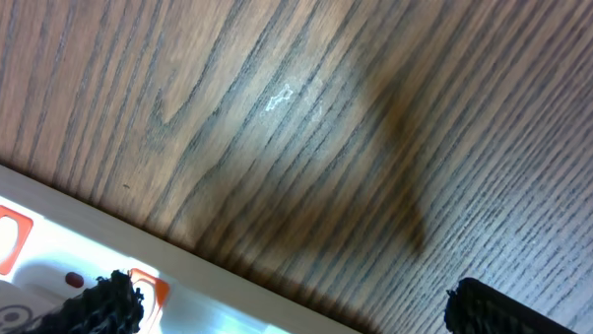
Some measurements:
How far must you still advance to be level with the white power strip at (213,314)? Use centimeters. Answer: ~0.6 cm
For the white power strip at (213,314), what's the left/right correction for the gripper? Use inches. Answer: 1.2 in left
